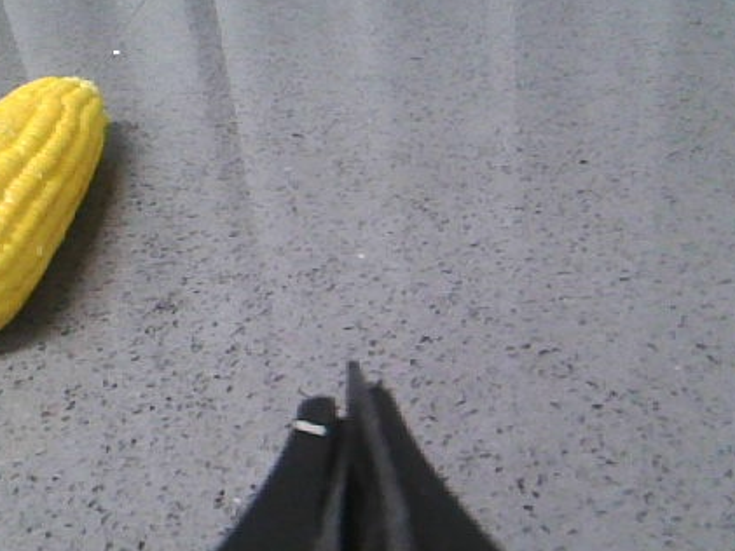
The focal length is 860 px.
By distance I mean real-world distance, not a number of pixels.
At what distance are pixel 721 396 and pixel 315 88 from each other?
275 mm

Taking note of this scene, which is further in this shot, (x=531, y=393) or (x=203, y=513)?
(x=531, y=393)

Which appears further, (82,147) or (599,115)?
(599,115)

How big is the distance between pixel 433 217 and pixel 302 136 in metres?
0.099

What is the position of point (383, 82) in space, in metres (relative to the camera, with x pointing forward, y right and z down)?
(0.433, 0.008, -0.098)

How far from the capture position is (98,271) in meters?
0.302

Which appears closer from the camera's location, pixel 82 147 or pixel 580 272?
pixel 580 272

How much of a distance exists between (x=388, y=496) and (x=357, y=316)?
0.586 feet

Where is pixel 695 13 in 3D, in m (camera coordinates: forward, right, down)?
(0.478, 0.181, -0.145)

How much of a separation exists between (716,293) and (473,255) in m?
0.074

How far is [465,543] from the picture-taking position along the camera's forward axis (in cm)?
7.9

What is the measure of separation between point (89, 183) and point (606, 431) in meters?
0.245

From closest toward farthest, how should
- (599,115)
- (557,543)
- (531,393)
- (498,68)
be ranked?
(557,543), (531,393), (599,115), (498,68)

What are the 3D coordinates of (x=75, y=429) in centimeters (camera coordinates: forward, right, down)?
(23.4, -7.9, 4.2)

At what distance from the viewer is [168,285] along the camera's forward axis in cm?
29.0

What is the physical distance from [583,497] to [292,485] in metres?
0.127

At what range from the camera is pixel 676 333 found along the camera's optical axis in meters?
0.245

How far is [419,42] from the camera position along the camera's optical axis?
1.578 ft

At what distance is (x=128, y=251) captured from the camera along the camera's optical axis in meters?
0.311

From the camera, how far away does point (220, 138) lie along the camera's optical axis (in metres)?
0.392

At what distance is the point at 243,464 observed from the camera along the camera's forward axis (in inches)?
8.55

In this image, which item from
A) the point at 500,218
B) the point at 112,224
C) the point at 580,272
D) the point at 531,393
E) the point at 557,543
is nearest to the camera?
the point at 557,543

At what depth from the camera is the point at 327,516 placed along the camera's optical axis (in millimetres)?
84
